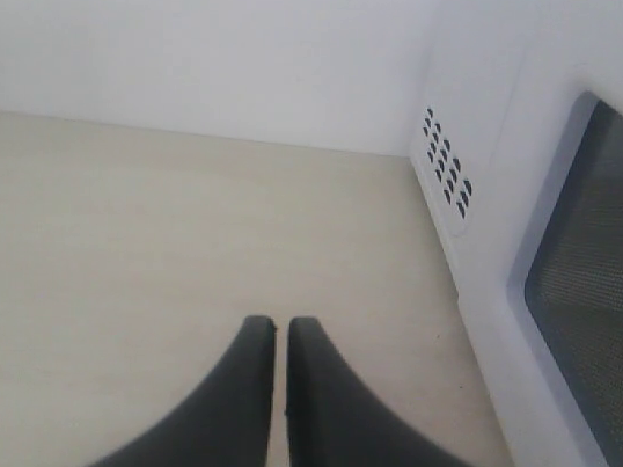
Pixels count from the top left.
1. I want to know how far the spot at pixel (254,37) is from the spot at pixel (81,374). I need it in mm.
About 396 mm.
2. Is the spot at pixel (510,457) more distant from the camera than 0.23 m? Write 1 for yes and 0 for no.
1
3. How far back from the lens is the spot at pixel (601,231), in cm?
About 29.1 cm.
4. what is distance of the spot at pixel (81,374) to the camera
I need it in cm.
About 35.2 cm.
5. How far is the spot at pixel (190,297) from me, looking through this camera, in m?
About 0.426 m.
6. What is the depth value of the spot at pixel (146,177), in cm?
About 57.5 cm.
